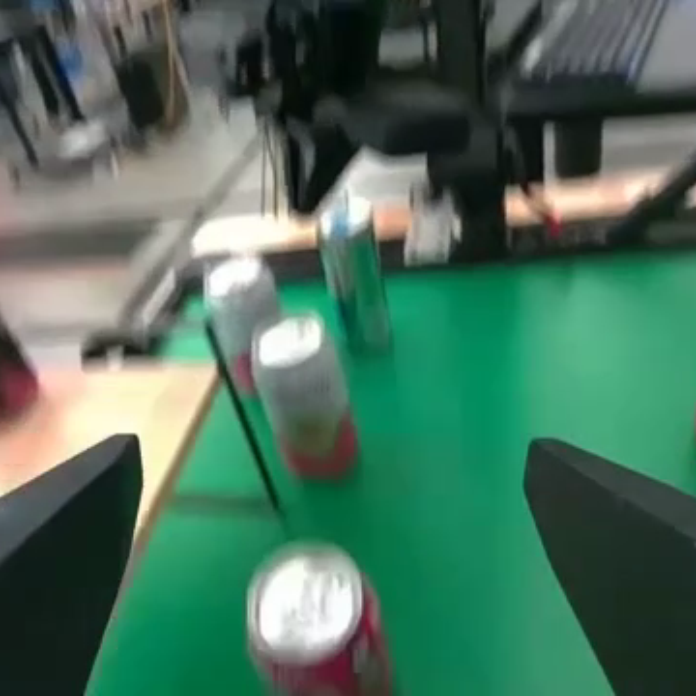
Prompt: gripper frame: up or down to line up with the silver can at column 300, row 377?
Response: down

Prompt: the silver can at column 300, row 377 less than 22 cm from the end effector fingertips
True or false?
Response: false

